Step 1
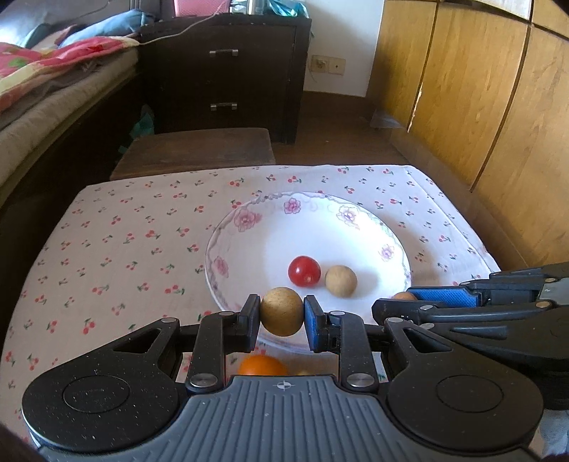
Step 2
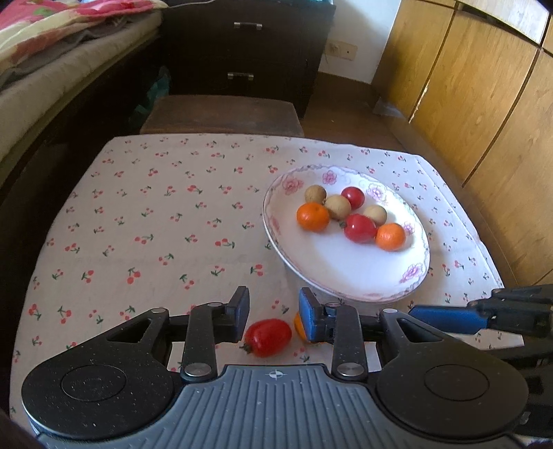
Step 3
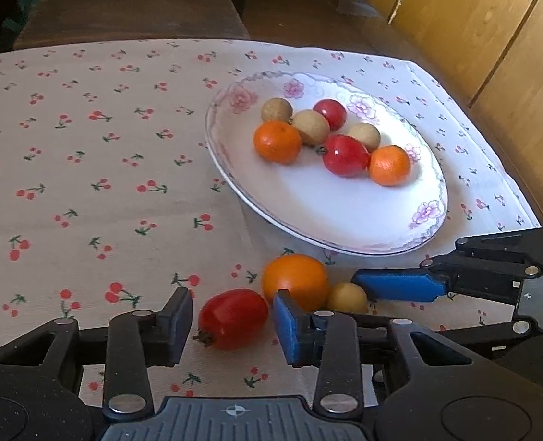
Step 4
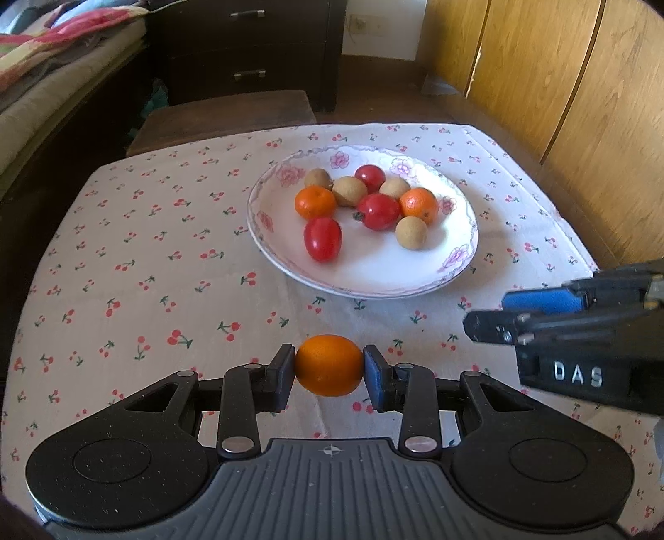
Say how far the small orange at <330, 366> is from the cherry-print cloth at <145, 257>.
190 mm.
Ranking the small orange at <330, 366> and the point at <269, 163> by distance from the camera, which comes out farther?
The point at <269, 163>.
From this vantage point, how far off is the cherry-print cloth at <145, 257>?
228 mm.
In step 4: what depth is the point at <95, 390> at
156 mm.
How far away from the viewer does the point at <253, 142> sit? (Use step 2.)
365 mm.
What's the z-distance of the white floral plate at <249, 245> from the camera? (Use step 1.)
259 mm.
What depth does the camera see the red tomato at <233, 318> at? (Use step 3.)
162 mm.
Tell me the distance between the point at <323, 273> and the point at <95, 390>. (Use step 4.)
184 mm.
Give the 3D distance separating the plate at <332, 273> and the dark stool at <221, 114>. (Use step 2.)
335 mm.
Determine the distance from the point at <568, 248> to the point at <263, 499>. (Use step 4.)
354 mm.
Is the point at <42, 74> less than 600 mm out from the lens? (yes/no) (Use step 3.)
Yes.
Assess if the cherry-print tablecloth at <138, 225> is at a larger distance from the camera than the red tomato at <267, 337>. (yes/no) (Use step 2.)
Yes.
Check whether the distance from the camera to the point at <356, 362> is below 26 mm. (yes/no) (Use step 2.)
No.
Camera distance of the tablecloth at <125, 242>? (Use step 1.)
261 mm.
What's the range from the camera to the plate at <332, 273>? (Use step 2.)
238 mm.
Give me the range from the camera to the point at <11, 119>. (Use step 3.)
219 mm.
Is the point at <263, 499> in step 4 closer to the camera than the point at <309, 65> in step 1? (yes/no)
Yes.
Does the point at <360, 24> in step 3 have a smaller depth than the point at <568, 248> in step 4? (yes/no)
No.
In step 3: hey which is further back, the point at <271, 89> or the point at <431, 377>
The point at <271, 89>.
